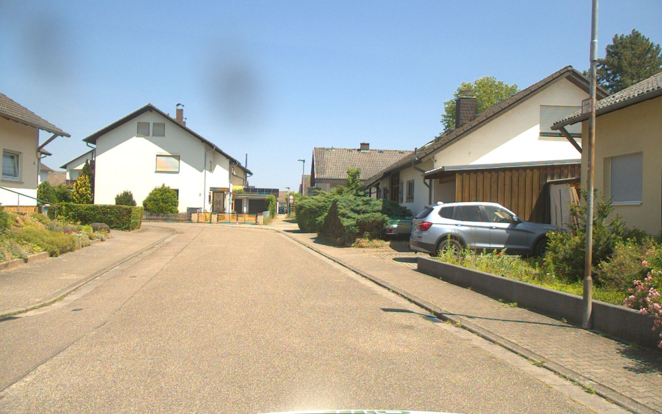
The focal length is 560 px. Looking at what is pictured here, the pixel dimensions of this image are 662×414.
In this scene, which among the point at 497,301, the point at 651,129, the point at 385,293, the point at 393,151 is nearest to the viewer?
the point at 497,301

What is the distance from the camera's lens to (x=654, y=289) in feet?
22.3

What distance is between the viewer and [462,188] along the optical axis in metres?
19.0

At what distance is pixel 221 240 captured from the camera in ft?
80.3

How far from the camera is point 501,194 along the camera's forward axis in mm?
19031

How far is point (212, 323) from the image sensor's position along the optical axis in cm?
727

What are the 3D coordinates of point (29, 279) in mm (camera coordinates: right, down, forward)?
(-6102, 1431, 11070)

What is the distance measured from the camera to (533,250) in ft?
51.8

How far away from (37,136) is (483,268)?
1956 cm

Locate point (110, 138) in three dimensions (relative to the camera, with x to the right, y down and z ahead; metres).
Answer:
(-19.38, -5.32, 47.75)

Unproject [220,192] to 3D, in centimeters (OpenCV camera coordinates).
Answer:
(-1117, -101, 5359)

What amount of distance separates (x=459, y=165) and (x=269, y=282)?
9.72 m

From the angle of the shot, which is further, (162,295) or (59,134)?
(59,134)

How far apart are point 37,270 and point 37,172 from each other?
12.6 m

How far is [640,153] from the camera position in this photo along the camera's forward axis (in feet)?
44.8

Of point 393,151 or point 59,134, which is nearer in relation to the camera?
point 59,134

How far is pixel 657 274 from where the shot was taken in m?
6.92

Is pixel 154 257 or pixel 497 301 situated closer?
pixel 497 301

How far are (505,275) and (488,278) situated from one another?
325 millimetres

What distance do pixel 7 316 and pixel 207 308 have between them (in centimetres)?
274

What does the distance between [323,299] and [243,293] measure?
1438 millimetres

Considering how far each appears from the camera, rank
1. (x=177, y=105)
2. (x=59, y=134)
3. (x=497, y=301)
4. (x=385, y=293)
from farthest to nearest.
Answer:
(x=177, y=105) > (x=59, y=134) > (x=385, y=293) > (x=497, y=301)

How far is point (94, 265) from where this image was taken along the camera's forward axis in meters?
14.0
